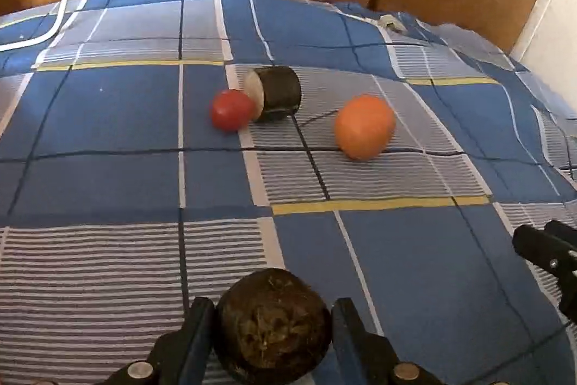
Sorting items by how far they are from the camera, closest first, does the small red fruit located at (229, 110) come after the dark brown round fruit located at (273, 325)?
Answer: yes
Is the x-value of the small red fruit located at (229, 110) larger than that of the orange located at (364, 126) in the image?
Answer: no
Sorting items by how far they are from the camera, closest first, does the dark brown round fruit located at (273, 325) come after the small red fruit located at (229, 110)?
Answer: no
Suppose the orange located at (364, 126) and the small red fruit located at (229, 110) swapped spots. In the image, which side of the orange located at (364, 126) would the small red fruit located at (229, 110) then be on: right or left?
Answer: right
